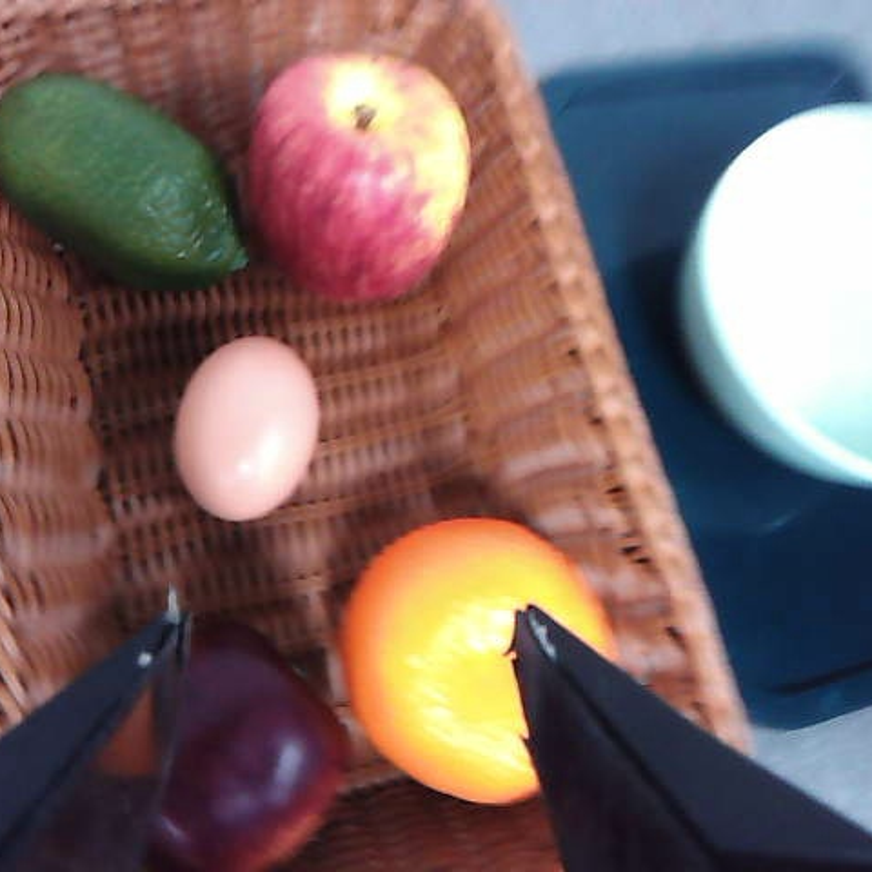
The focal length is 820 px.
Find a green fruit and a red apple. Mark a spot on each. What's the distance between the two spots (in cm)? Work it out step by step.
Green fruit: pixel (91, 162), depth ≈ 24.4 cm
Red apple: pixel (358, 164), depth ≈ 23.8 cm
Gap across the image ≈ 7.9 cm
Depth gap = 24.4 − 23.8 = 0.6 cm
Straight-line distance = √(gap across the image² + depth gap²) = √(7.9² + 0.6²) = 7.9 cm
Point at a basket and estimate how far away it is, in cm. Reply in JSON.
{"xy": [478, 395], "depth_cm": 29.6}
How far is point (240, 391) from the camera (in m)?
0.25
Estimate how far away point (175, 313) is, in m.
0.29
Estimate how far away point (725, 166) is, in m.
0.35
